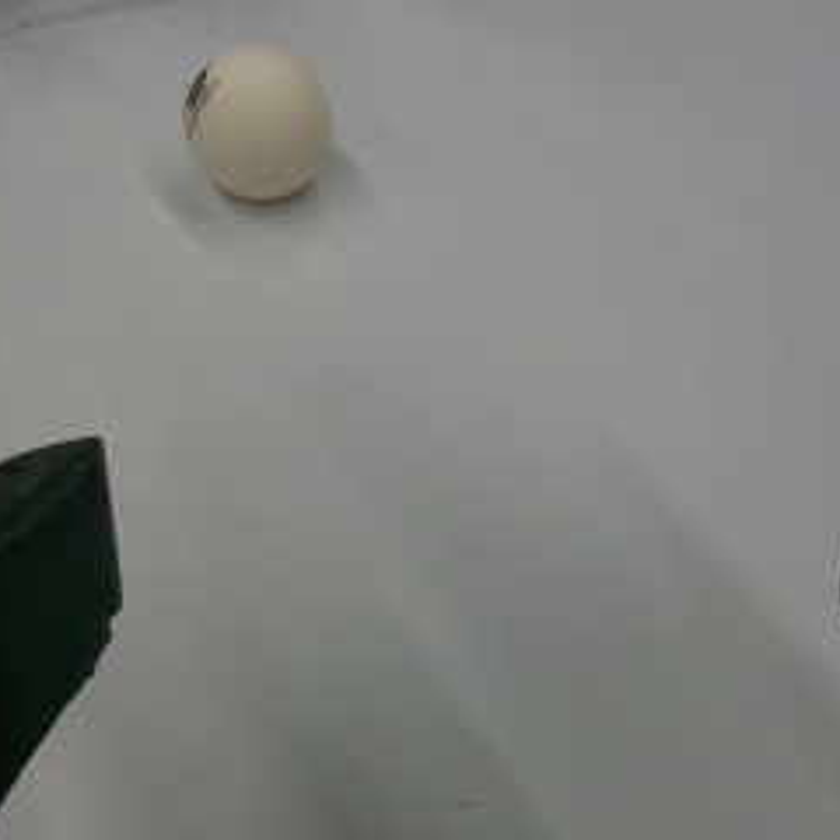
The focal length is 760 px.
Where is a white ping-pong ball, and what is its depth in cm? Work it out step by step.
Location: (260, 120)
Endpoints: (257, 47), (257, 201)
Size in pixels = 201 - 47 = 154 px
Actual size ≈ 3.9 cm
Depth = focal length · actual size / size in pixels = 760 · 3.9 / 154 = 19.2 cm
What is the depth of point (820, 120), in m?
0.276
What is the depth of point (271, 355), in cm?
19.0
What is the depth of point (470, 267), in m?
0.214
